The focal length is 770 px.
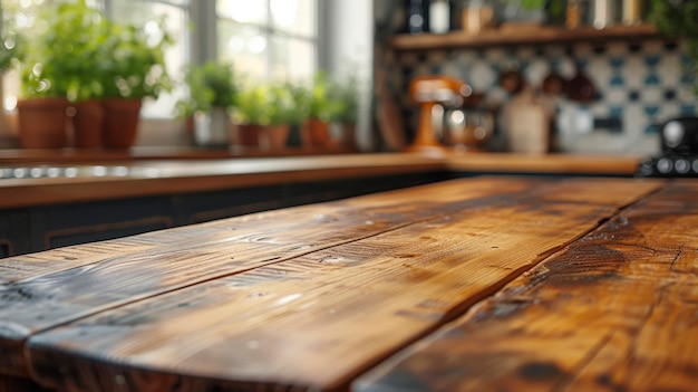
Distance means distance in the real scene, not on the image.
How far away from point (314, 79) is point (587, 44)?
1.27 meters

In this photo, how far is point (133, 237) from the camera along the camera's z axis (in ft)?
3.07

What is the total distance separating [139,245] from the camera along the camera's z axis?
0.87m

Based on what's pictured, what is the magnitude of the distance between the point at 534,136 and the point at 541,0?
0.65 m

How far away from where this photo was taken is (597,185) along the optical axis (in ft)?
6.15

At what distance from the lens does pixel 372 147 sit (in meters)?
3.80

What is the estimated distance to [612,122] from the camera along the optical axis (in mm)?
3547

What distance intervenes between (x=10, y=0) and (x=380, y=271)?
2.02 meters

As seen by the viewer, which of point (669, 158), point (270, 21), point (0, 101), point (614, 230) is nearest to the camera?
point (614, 230)

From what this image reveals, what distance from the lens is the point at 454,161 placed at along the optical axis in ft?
10.2

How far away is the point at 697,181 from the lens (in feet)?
7.50

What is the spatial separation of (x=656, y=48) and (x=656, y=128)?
365 millimetres

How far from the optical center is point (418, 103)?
3.61 metres

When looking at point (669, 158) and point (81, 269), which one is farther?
point (669, 158)

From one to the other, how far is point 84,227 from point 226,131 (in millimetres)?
1443

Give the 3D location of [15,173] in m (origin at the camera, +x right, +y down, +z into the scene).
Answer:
(-0.76, -0.05, 1.76)

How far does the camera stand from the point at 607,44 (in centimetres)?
353

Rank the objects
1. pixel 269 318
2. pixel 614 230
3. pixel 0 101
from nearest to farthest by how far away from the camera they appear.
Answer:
1. pixel 269 318
2. pixel 614 230
3. pixel 0 101

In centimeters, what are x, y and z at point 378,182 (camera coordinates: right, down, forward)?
(10, -5, 266)

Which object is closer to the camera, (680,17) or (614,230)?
(614,230)

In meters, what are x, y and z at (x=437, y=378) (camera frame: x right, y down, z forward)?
(0.05, 0.10, 0.41)

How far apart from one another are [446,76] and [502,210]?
269 centimetres
